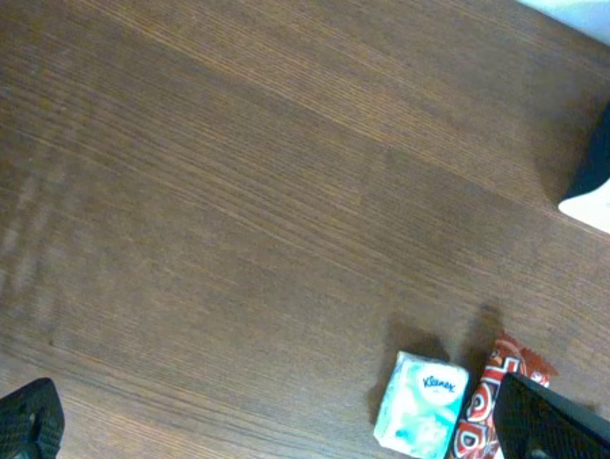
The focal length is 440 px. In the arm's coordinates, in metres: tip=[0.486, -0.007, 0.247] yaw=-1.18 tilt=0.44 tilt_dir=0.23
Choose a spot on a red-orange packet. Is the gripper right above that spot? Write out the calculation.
Red-orange packet: at (468, 455)
Spot straight below the gripper: (255, 281)
Gap right in the image ~ 0.164 m
Gap up in the image ~ -0.131 m
Image right, in the arm's axes = (cos(yaw), sin(yaw)) = (cos(-1.18), sin(-1.18)) = (0.381, -0.925)
Image up, in the arm's axes = (-sin(yaw), cos(yaw)) = (0.925, 0.381)
Move = gap right * image right + gap up * image up = 0.164 * (0.381, -0.925) + (-0.131) * (0.925, 0.381) = (-0.059, -0.202) m
New position = tip + move = (0.486, -0.007) + (-0.059, -0.202) = (0.427, -0.209) m
Length of the move = sqrt((-0.059)**2 + (-0.202)**2) = 0.210 m
Lined up (within 0.02 m)? 0.210 >= 0.02, so no
